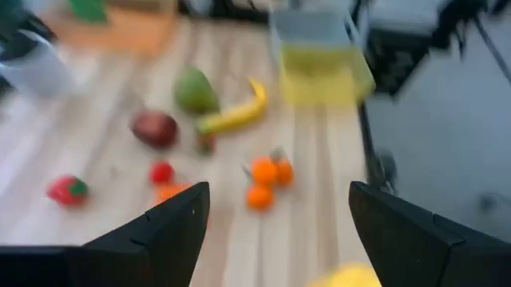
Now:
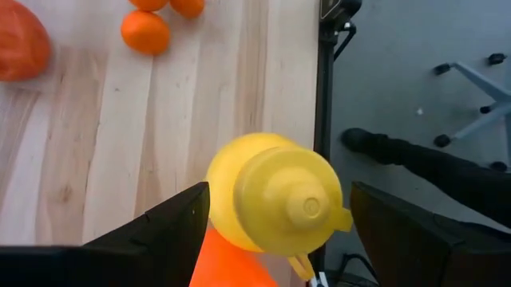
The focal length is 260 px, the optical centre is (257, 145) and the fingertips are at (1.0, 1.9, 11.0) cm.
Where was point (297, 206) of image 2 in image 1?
out of view
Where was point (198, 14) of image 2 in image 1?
[289, 183]
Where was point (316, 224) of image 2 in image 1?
out of view
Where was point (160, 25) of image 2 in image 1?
[268, 192]
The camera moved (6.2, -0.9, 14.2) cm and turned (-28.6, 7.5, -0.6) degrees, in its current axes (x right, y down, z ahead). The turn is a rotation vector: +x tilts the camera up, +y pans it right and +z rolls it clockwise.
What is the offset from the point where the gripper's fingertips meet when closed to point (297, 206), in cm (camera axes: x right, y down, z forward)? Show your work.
In image 1: out of view, so can't triangulate
Depth ≈ 9.6 cm
Right of the camera = (x − centre x) × depth ÷ focal length = (297 − 257) × 9.6 ÷ 260 = 1.5 cm
Down from the camera = (y − centre y) × depth ÷ focal length = (206 − 145) × 9.6 ÷ 260 = 2.3 cm
From the fingertips = (right, down, depth) − fingertips = (1.5, 2.3, 9.6) − (1.0, 1.9, 11.0) = (0.5, 0.4, -1.4) cm
Would closing now pinch that exact spot? yes
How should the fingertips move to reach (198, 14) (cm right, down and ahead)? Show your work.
In image 1: (289, 183)
Lens distortion: small
Corrected for the turn = (289, 183) rotated by (28.6, -7.5, 0.6) degrees = (255, 49)
Shift in x = 255 − 198 = 57 px
Pixels from centre = 255 − 257 = -2 px
Depth = (focal length × move right − pixels from centre × move ahead) ÷ shift = (260 × 6.2 − (-2) × 14.2) ÷ 57 = (1612 − (-28.4)) ÷ 57 = 1640.4 ÷ 57 = 28.8 cm
Right of the camera ≈ -6.6 cm
Down from the camera ≈ -14.7 cm
From the fingertips = (right, down, depth) − fingertips = (-6.6, -14.7, 28.8) − (1.0, 1.9, 11.0) = (-7.6, -16.6, 17.8) cm
Would closing now pinch that exact spot? no
